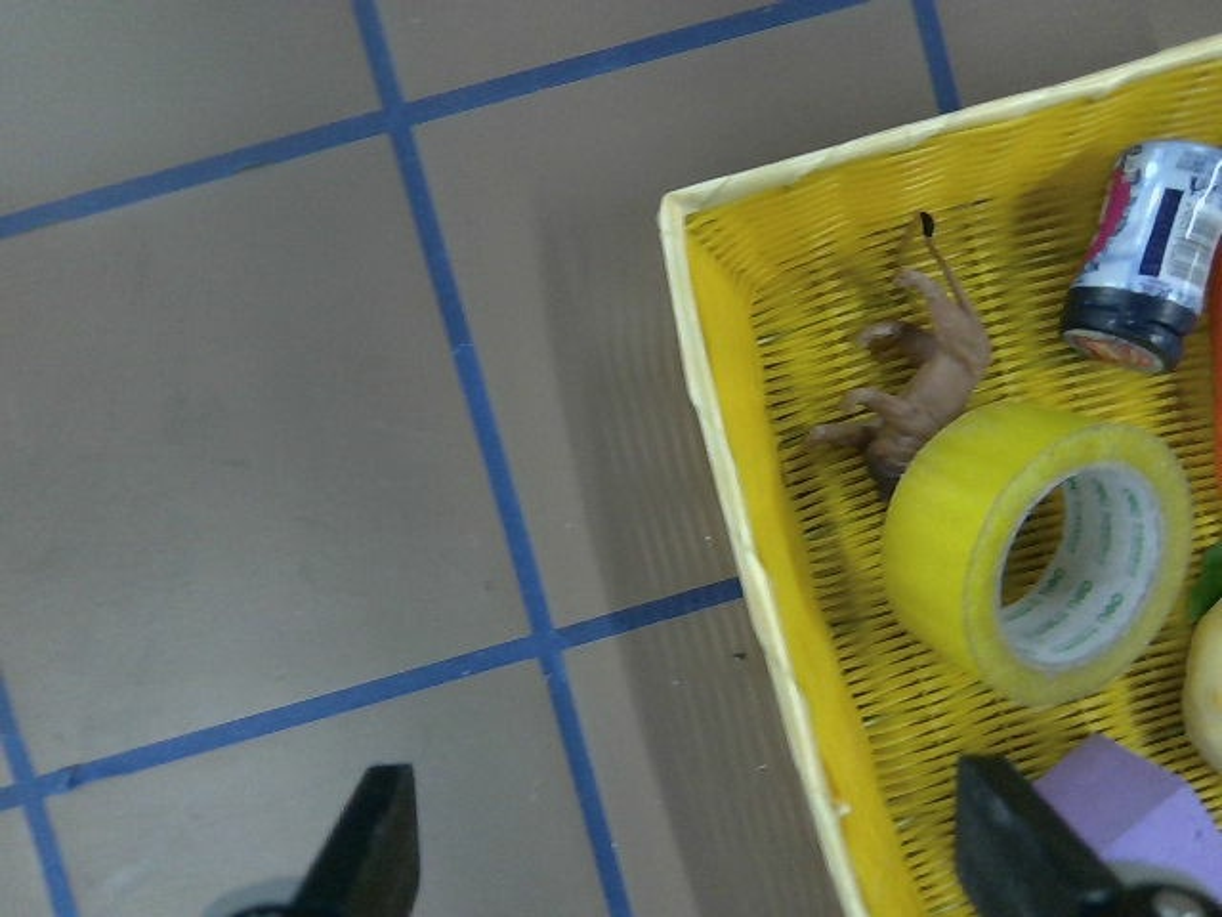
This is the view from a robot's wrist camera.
Would the roll make it through a 0.09 meters-wide passage?
No
So how far away from us is the roll in this picture in m?
Roughly 0.352 meters
